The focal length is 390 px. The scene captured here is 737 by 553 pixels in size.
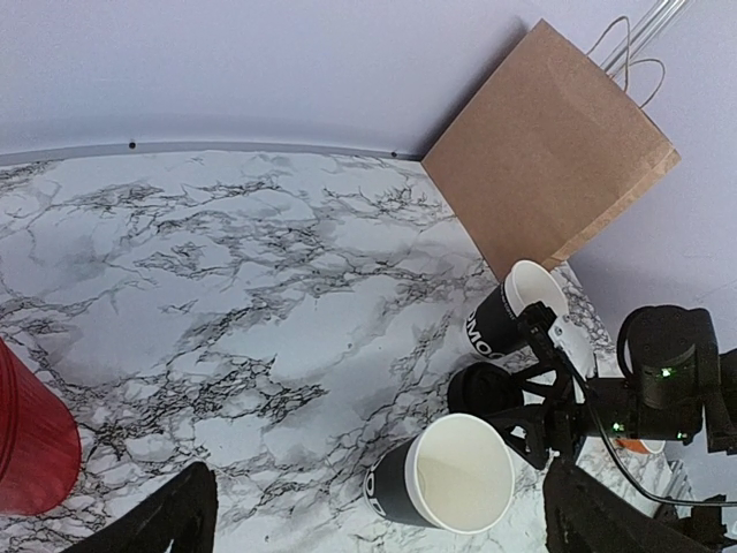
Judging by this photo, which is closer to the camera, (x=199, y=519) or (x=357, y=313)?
(x=199, y=519)

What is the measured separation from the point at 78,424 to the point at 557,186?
573mm

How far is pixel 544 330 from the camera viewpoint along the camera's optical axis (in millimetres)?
302

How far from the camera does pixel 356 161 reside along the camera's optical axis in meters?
0.56

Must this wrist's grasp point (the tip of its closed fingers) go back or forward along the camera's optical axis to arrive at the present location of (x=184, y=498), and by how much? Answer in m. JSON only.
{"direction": "back", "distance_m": 0.017}

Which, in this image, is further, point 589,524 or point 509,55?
point 509,55

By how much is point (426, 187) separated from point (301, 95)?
0.24 metres

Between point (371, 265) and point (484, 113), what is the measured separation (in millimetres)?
288

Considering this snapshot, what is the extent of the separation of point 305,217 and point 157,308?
206 millimetres

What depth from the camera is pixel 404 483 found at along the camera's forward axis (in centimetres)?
23.5

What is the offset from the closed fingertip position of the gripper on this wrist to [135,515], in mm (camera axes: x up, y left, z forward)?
(4, 52, -31)

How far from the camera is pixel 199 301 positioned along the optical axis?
33.6 centimetres

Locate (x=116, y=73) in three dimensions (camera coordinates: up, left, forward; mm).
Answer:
(231, 284, 319)

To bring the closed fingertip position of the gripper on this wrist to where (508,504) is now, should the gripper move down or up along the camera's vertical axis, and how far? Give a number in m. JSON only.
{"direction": "down", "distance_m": 0.105}

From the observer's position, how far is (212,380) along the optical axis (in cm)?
30.4

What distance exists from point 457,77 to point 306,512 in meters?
0.59

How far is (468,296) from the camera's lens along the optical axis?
50.5 cm

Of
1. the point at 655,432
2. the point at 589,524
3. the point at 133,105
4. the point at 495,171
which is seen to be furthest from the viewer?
the point at 495,171

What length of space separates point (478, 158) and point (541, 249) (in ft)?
0.54

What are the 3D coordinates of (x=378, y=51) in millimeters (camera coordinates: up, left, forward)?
(302, -4, 445)

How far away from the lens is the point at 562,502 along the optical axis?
79 millimetres

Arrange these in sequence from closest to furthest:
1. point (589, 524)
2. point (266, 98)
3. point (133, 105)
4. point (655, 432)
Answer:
point (589, 524) → point (655, 432) → point (133, 105) → point (266, 98)

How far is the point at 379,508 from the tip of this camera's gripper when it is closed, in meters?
0.23

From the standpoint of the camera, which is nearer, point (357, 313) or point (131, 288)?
point (131, 288)

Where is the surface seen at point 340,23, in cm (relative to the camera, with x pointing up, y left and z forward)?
(30.8, 4.2, 38.9)

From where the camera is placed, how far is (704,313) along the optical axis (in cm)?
21.3

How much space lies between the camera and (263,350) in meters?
0.34
